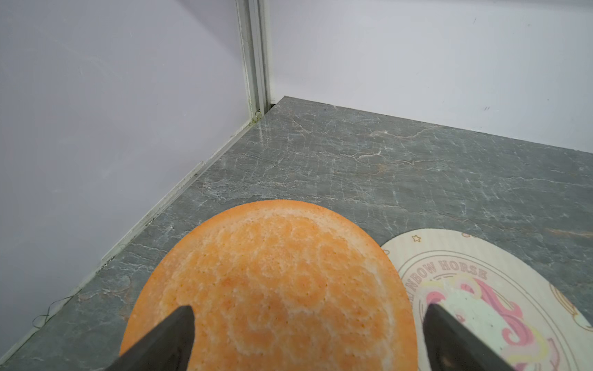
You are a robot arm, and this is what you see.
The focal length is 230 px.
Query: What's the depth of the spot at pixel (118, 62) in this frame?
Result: Approximately 24.2 cm
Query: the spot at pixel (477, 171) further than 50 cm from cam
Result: No
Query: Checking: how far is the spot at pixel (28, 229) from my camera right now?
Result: Approximately 19.9 cm
